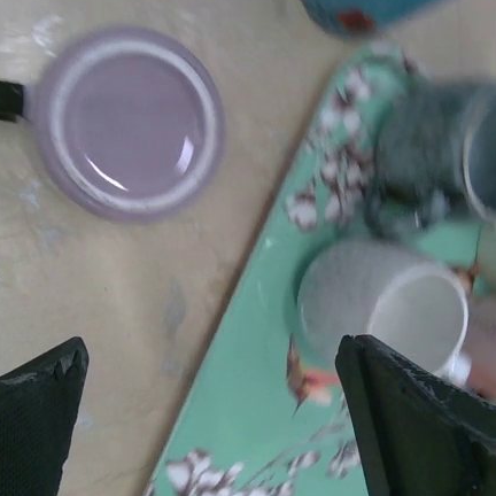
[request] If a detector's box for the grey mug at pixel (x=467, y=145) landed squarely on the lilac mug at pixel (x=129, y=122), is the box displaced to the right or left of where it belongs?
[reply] left
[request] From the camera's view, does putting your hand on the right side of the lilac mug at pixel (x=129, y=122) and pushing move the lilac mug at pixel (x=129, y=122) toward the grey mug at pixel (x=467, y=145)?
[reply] no
